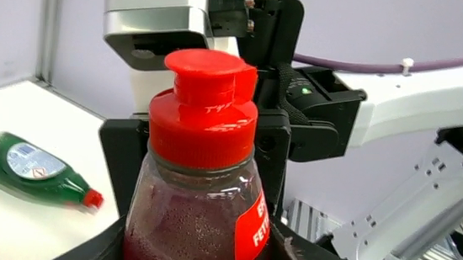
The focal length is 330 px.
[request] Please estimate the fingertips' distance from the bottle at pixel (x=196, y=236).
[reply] 5.2 centimetres
